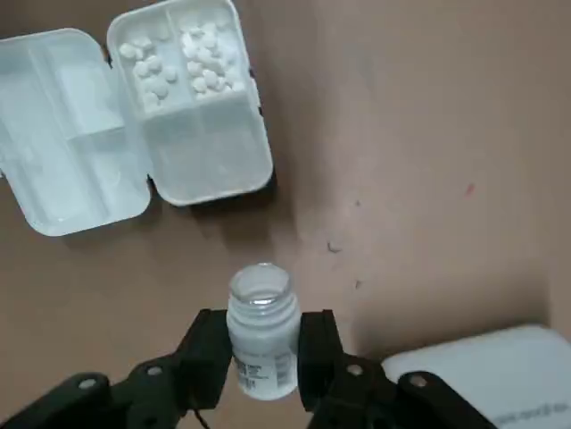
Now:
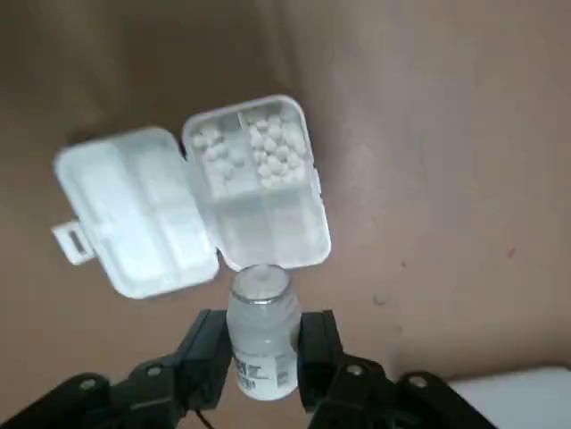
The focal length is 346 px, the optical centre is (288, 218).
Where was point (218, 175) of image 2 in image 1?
[149, 91]
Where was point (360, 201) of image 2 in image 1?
[307, 129]
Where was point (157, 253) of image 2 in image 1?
[81, 185]
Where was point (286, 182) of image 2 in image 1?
[224, 98]
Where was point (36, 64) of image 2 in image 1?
out of view
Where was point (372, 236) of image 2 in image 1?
[321, 170]
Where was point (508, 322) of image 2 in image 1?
[473, 272]
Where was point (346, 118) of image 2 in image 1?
[286, 34]
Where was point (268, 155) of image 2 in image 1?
[203, 68]
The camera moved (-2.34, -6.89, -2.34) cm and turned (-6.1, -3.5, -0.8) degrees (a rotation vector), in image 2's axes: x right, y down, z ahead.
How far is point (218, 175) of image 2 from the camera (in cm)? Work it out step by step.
Match in image 1: (149, 91)
Lens distortion: small
With the camera's turn undone = (149, 91) rotated by (6.1, 3.5, 0.8) degrees = (169, 49)
Shift in y = 49 - 175 = -126 px
Pixels from centre = 49 - 218 = -169 px
Depth = (focal length · move down - pixels from centre · move ahead) / shift = (346 · (-6.89) - (-169) · (-2.34)) / (-126) = (-2383.94 - 395.46) / (-126) = -2779.4 / (-126) = 22.1 cm
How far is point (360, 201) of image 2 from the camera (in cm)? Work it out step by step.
Match in image 1: (307, 129)
Lens distortion: small
With the camera's turn undone = (307, 129) rotated by (6.1, 3.5, 0.8) degrees = (331, 88)
Shift in y = 88 - 201 = -113 px
Pixels from centre = 88 - 218 = -130 px
Depth = (focal length · move down - pixels from centre · move ahead) / shift = (346 · (-6.89) - (-130) · (-2.34)) / (-113) = (-2383.94 - 304.2) / (-113) = -2688.14 / (-113) = 23.8 cm
